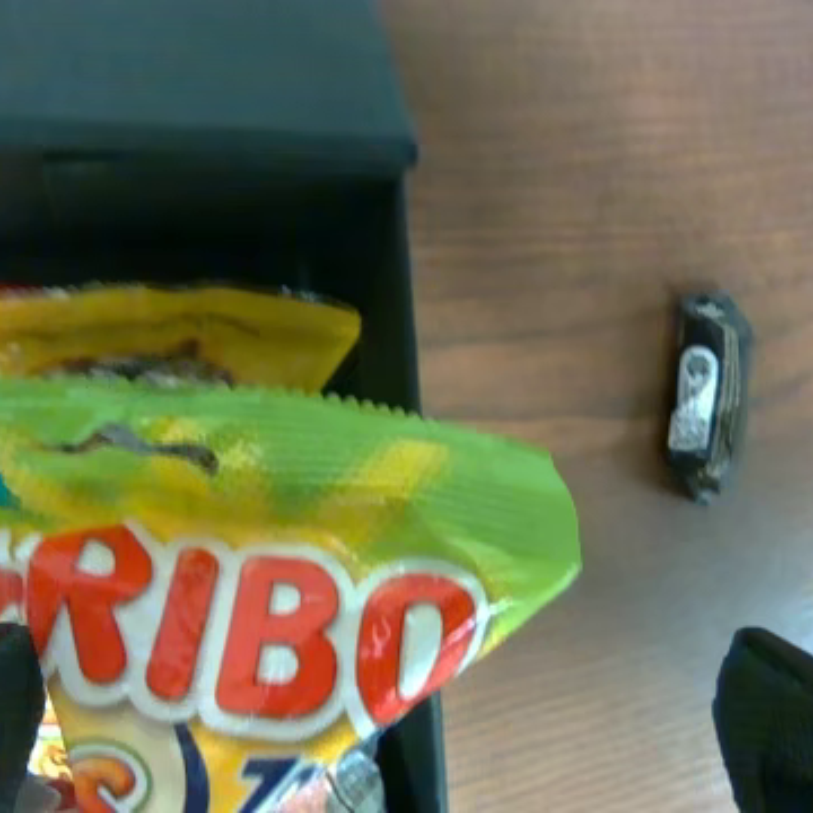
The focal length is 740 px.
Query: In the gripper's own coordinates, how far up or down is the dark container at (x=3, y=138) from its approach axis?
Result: Up by 5.7 cm.
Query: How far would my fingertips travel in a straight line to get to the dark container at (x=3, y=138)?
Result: 11.8 cm.
